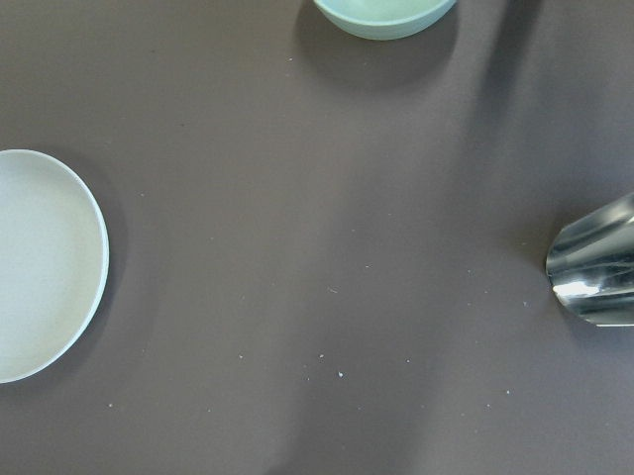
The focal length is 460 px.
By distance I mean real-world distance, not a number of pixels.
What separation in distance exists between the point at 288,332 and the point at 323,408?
61 mm

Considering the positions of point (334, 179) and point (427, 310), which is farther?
point (334, 179)

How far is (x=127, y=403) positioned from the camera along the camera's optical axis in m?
0.37

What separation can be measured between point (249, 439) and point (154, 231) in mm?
187

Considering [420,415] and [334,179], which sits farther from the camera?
[334,179]

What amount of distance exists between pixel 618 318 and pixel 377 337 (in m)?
0.16

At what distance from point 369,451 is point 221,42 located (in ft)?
1.17

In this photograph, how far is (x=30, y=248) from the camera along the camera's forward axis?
0.41 m

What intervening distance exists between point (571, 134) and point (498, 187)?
6.5 cm

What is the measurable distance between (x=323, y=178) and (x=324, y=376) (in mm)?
154

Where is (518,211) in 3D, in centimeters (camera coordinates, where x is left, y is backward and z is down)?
(-14.6, -33.5, -1.8)

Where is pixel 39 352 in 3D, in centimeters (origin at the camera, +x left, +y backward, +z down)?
(23.6, -38.7, 9.9)

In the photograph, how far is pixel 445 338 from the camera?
331mm

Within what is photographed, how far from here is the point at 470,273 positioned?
1.098 feet

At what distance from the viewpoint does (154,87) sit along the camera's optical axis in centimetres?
41.3

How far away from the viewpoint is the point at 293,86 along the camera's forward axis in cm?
38.5

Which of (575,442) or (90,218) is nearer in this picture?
(575,442)

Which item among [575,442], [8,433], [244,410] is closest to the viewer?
[575,442]

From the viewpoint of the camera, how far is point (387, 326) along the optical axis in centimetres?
34.1

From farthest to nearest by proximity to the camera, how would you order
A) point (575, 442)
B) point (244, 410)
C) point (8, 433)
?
point (8, 433)
point (244, 410)
point (575, 442)

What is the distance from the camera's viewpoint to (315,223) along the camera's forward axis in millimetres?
364

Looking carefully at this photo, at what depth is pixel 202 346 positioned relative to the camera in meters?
0.37

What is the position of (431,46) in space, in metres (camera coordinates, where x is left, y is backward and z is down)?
(-0.091, -0.367, -0.152)
